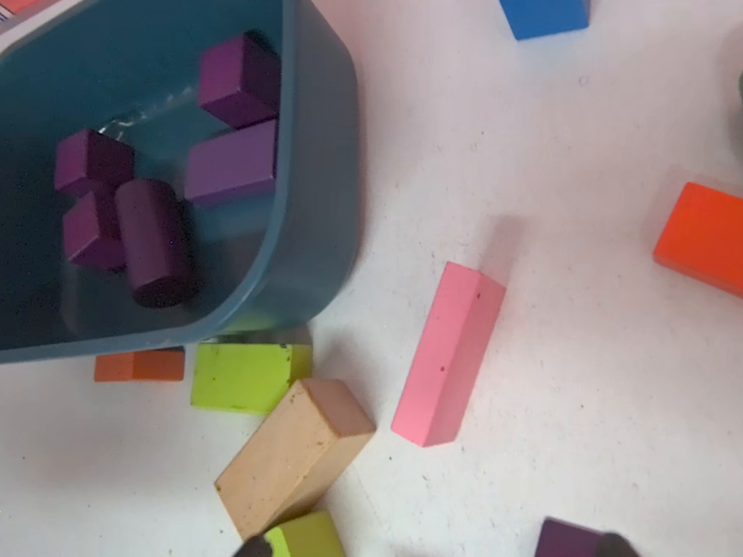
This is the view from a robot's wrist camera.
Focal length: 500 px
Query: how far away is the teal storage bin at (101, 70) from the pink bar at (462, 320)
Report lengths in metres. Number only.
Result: 0.264
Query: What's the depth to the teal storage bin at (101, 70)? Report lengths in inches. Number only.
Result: 11.4
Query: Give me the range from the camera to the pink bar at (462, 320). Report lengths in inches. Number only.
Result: 6.9
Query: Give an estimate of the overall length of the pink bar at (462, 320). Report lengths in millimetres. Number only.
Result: 60
